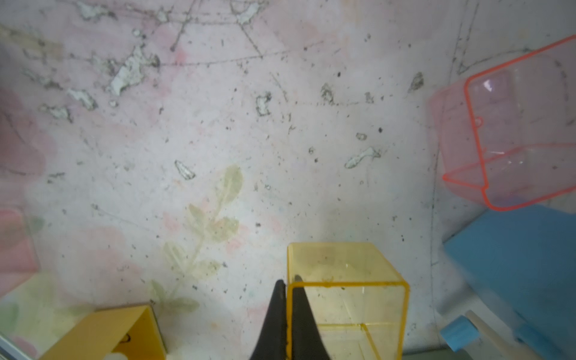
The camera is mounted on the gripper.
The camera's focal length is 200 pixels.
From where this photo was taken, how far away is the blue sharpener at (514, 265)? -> Relative to the camera, the blue sharpener at (514, 265) sits at a depth of 0.10 m.
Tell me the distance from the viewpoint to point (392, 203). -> The camera is separated from point (392, 203) by 0.13 m.
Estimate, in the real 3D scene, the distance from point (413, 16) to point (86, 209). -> The real-world distance between point (413, 16) and point (86, 209) is approximately 0.23 m.
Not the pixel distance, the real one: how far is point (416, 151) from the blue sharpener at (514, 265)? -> The distance separating point (416, 151) and the blue sharpener at (514, 265) is roughly 0.07 m.
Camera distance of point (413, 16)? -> From the lens, point (413, 16) is about 0.11 m away.
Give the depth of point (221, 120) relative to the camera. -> The camera sees point (221, 120) at a depth of 0.12 m.
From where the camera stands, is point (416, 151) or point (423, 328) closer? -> Between point (416, 151) and point (423, 328), the one closer to the camera is point (416, 151).
